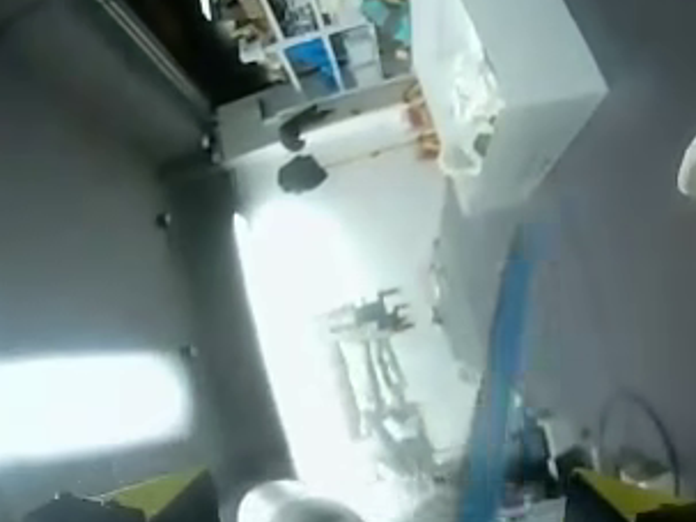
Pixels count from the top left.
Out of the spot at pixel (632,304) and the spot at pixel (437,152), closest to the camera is the spot at pixel (632,304).
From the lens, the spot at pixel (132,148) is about 13.6 feet away.
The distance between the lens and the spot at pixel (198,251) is 16.3 feet.
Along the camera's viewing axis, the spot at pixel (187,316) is 15.1 feet out.
